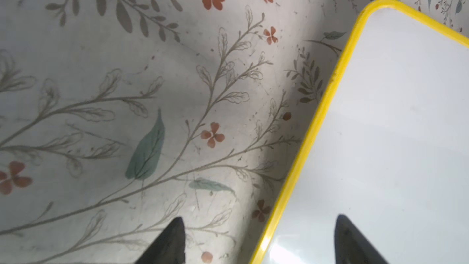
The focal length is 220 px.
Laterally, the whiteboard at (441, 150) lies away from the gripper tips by 13.2 cm to the right.
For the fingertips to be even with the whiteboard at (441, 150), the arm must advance 6.5 cm.
